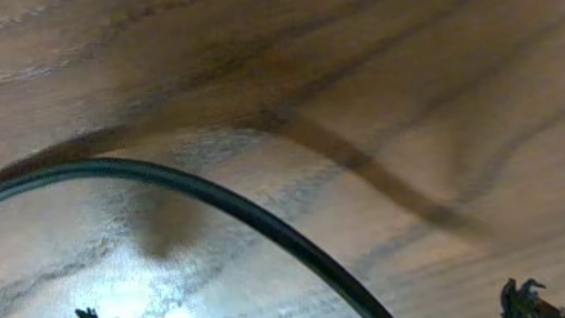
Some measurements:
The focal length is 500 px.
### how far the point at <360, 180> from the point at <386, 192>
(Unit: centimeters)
0.7 centimeters

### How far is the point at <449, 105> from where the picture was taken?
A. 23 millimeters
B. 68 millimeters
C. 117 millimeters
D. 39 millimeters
C. 117 millimeters

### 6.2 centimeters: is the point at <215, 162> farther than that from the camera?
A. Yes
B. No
A. Yes

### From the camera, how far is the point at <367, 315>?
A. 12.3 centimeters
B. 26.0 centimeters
A. 12.3 centimeters

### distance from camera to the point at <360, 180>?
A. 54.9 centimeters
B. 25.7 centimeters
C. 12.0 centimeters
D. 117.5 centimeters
C. 12.0 centimeters

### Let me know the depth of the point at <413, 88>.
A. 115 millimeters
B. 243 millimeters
A. 115 millimeters

